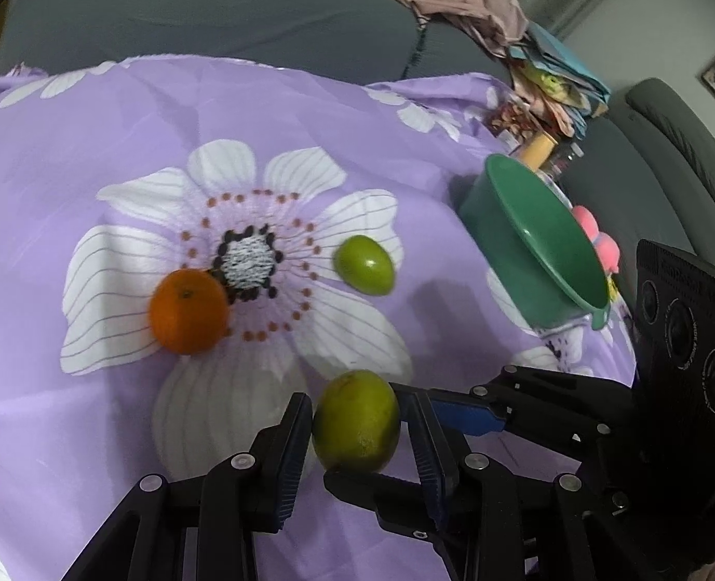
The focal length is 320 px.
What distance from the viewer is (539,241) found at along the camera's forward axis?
0.379m

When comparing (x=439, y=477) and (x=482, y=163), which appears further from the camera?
(x=482, y=163)

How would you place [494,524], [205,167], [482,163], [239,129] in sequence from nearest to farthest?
[494,524]
[205,167]
[239,129]
[482,163]

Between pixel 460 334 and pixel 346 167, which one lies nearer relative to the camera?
pixel 460 334

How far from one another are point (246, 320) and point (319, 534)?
0.121 metres

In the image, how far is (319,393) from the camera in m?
0.170

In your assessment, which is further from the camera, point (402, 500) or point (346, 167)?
point (346, 167)

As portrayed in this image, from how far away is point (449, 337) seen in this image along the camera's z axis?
8.94 inches

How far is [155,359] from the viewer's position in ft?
0.419

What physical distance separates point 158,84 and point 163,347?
30.8cm

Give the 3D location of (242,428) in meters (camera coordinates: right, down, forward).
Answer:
(-0.057, 0.067, 0.139)

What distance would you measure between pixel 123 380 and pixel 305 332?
0.353 ft

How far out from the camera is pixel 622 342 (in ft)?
1.610

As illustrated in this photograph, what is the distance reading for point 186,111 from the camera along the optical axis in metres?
0.238

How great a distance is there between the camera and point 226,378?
0.151m

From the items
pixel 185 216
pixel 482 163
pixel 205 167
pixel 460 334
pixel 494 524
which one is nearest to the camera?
pixel 494 524

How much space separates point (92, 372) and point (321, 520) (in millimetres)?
125

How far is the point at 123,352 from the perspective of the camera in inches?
4.44

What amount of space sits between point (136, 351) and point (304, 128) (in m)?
0.256

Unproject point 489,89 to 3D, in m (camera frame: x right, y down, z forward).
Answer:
(0.274, -0.433, 0.542)

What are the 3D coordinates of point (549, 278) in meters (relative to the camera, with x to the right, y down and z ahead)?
(0.155, -0.012, 0.226)

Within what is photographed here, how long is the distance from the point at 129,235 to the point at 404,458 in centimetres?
20.0

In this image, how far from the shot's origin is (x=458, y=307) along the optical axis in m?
0.237
